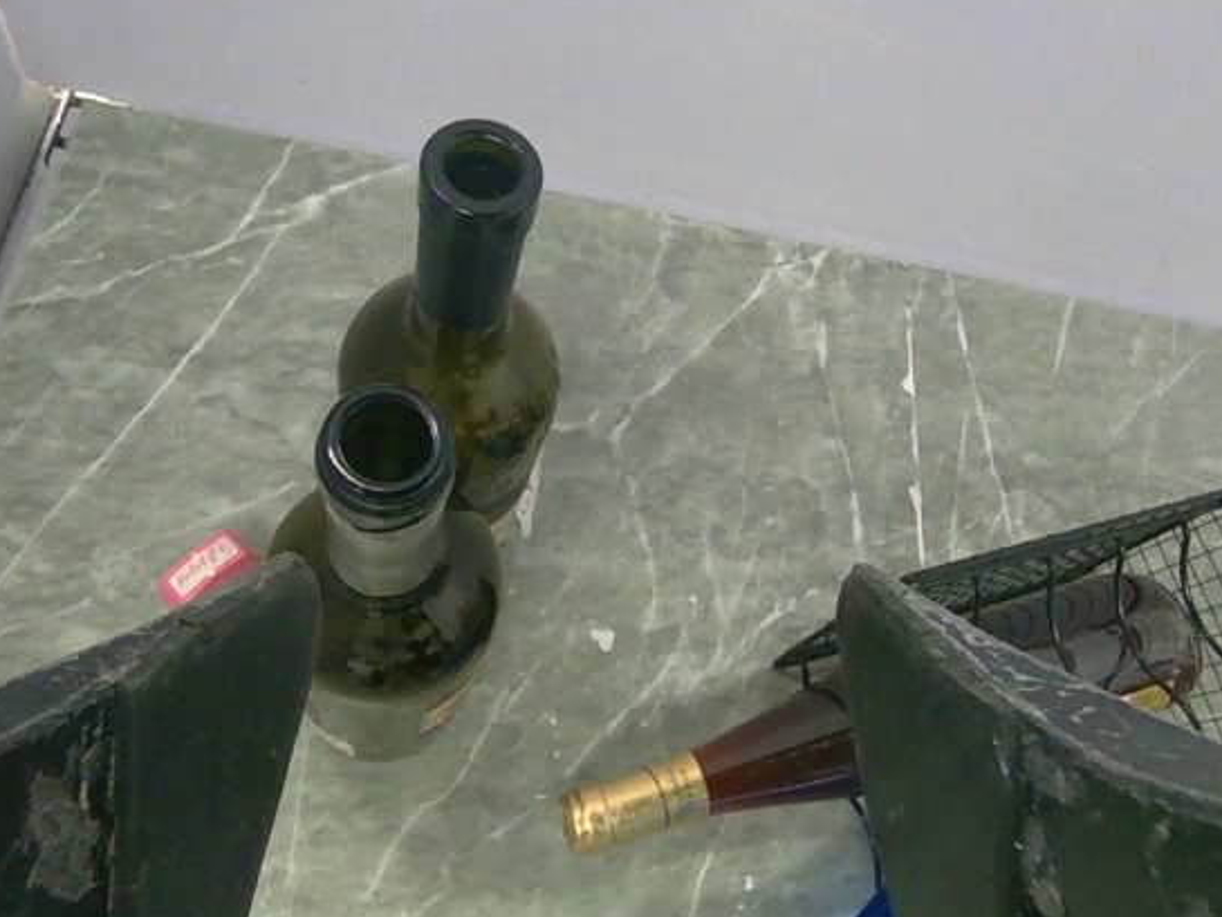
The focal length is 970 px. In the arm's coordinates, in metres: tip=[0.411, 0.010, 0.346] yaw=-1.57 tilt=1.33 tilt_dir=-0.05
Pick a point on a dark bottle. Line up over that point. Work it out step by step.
Dark bottle: pixel (447, 335)
Where the gripper would land: (435, 802)
Error right in the image ≈ -0.021 m
Error up in the image ≈ 0.103 m
Image right, in the arm's axes = (cos(yaw), sin(yaw)) = (cos(-1.57), sin(-1.57)) = (0.001, -1.000)
Image up, in the arm's axes = (-sin(yaw), cos(yaw)) = (1.000, 0.001)
Move = error right · image right + error up · image up = -0.021 · (0.001, -1.000) + 0.103 · (1.000, 0.001) = (0.103, 0.021) m
Goal = tip + move = (0.411, 0.010) + (0.103, 0.021) = (0.514, 0.031) m
Distance to move = √(0.103² + 0.021²) = 0.105 m
Lined up to begin with (within 0.02 m)? 0.105 ≥ 0.02, so no
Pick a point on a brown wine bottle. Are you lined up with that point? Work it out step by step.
Brown wine bottle: pixel (779, 761)
Where the gripper would land: (435, 802)
Error right in the image ≈ 0.146 m
Error up in the image ≈ 0.017 m
Image right, in the arm's axes = (cos(yaw), sin(yaw)) = (cos(-1.57), sin(-1.57)) = (0.001, -1.000)
Image up, in the arm's axes = (-sin(yaw), cos(yaw)) = (1.000, 0.001)
Move = error right · image right + error up · image up = 0.146 · (0.001, -1.000) + 0.017 · (1.000, 0.001) = (0.017, -0.146) m
Goal = tip + move = (0.411, 0.010) + (0.017, -0.146) = (0.428, -0.136) m
Distance to move = √(0.017² + (-0.146)²) = 0.147 m
Lined up (within 0.02 m)? 0.147 ≥ 0.02, so no
